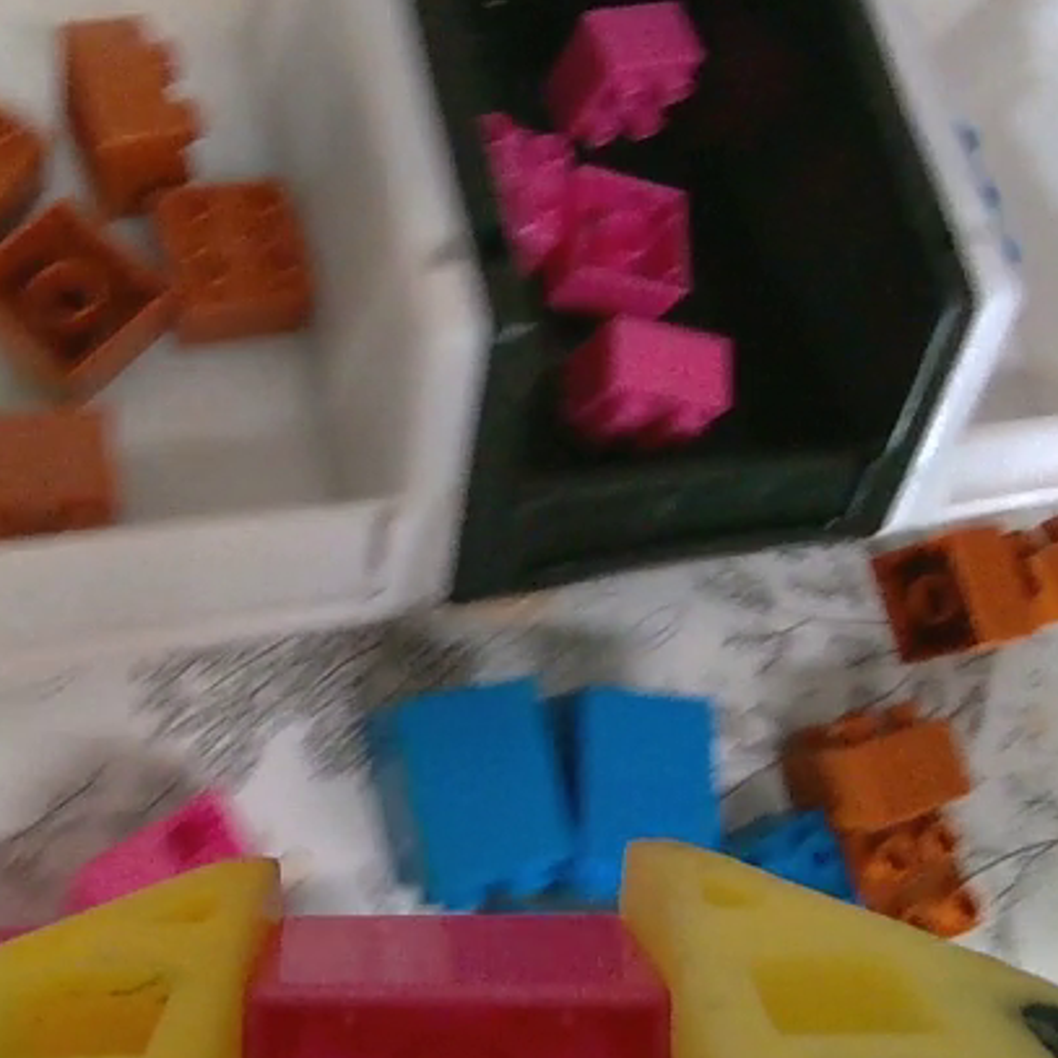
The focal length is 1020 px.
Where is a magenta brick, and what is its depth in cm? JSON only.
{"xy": [627, 63], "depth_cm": 27.1}
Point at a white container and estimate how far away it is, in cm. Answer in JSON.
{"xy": [292, 466], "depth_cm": 24.2}
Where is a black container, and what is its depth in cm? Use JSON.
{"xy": [830, 271], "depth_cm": 24.9}
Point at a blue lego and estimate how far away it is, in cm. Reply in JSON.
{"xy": [632, 749], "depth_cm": 21.8}
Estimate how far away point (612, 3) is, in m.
0.29
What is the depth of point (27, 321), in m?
0.21
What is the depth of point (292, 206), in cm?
24.0
